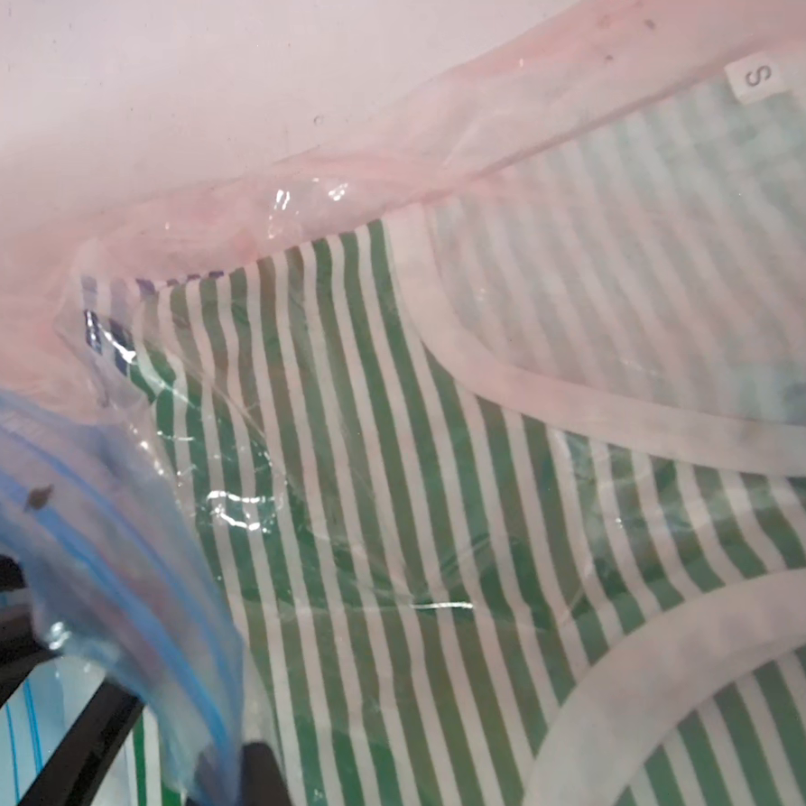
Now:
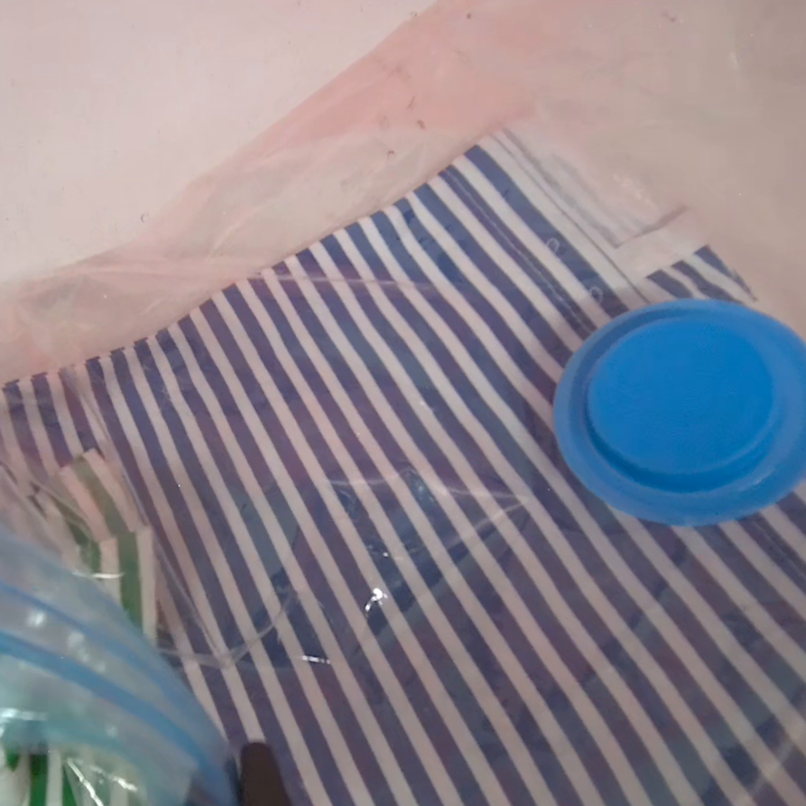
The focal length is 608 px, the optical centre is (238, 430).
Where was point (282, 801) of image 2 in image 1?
on the gripper
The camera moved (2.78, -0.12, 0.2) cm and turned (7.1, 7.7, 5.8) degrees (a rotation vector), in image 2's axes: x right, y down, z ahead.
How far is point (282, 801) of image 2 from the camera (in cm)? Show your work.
Same point in image 1: it moves with the camera, so can't triangulate
Depth by eye ~ 8.1 cm
